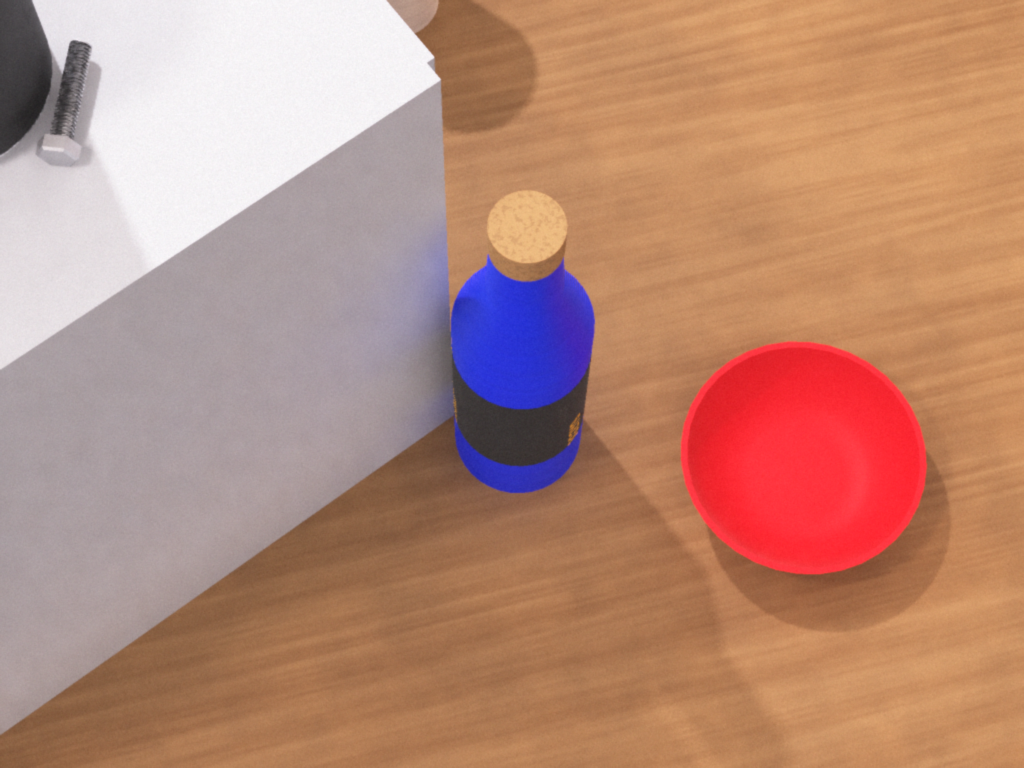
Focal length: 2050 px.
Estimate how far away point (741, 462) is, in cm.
97.5
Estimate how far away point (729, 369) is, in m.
0.96
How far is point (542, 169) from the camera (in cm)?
103.4
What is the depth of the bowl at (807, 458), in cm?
94.9
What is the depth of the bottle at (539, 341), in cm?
84.3
